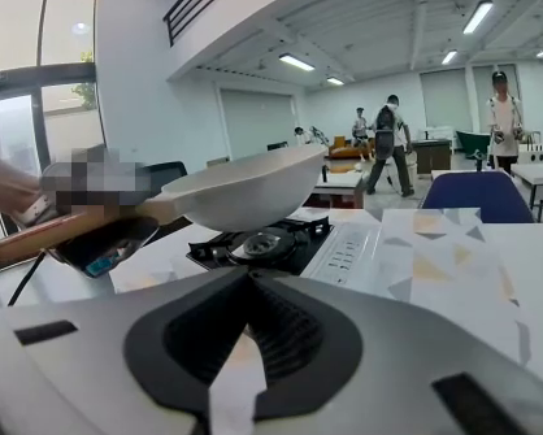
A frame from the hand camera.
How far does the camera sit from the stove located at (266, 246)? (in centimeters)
36.9 centimeters
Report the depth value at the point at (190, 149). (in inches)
134.1 inches
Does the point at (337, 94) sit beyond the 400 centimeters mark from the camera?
Yep
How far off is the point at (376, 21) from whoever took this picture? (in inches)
78.4 inches
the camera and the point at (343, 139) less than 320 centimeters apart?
Nope
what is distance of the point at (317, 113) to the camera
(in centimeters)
570.4 centimeters
